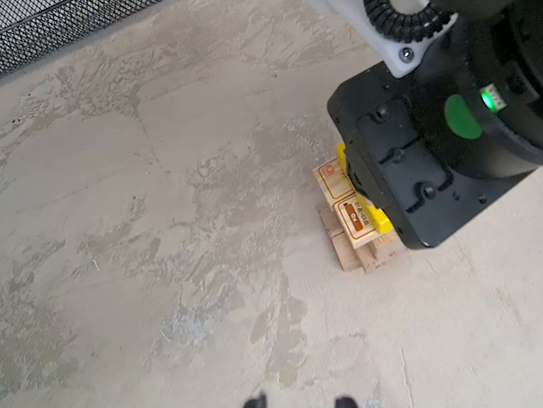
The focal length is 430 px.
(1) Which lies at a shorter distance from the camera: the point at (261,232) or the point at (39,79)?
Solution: point at (261,232)
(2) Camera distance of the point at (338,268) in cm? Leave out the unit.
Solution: 35.7
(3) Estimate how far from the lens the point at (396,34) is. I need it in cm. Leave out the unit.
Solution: 15.1
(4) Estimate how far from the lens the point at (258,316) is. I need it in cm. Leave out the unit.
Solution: 36.1
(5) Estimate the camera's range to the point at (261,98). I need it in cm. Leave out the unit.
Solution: 43.2
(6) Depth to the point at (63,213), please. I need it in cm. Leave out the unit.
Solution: 44.1
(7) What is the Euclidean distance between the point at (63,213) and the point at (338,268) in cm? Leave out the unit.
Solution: 27.2
